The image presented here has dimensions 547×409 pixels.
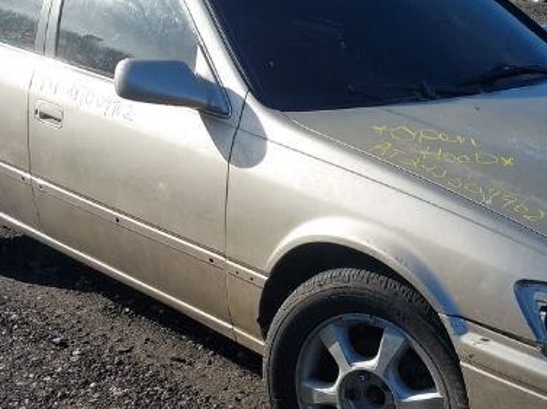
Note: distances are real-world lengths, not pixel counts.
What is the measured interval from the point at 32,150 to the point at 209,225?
1.17m

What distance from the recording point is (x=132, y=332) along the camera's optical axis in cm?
429

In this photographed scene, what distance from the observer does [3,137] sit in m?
4.33

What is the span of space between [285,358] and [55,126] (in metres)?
1.50

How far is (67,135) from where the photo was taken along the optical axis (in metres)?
3.91

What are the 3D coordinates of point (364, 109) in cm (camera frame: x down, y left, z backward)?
(-32, -31, -324)

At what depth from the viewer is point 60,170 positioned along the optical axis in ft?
13.1

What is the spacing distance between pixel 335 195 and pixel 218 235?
0.57 metres

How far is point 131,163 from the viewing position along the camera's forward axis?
3601mm

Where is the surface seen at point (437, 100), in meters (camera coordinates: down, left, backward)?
(-0.36, -0.57, -3.37)

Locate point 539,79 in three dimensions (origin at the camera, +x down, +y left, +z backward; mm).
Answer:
(-497, -1044, -3740)

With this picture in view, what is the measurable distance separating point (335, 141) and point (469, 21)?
1.26 m

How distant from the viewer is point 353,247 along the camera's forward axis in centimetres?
277

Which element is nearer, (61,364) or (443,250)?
(443,250)

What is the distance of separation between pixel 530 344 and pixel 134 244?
179 centimetres

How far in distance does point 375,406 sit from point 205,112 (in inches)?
44.7

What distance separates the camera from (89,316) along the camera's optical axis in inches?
176

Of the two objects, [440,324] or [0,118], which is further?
[0,118]

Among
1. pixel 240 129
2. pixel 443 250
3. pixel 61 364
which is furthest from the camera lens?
pixel 61 364

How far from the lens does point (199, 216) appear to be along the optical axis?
3.35 m

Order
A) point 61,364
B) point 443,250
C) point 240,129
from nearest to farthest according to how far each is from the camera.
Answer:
point 443,250, point 240,129, point 61,364

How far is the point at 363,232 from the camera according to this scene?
9.00 feet

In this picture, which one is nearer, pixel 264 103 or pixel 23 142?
pixel 264 103
